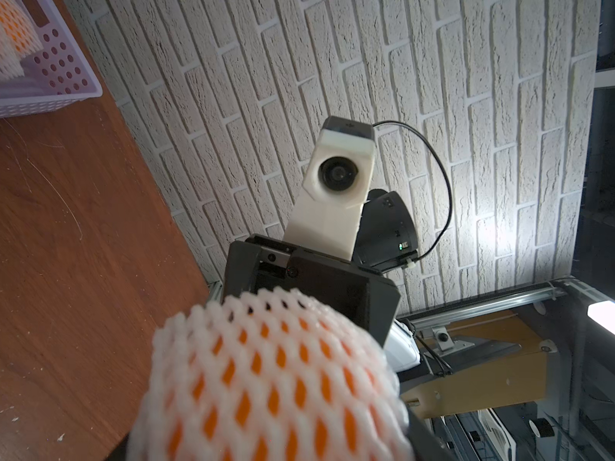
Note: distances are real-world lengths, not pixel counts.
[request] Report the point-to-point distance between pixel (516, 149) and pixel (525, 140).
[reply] About 0.020 m.
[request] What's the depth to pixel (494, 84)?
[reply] Depth: 0.576 m.
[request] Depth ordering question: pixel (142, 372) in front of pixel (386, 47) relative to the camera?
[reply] yes
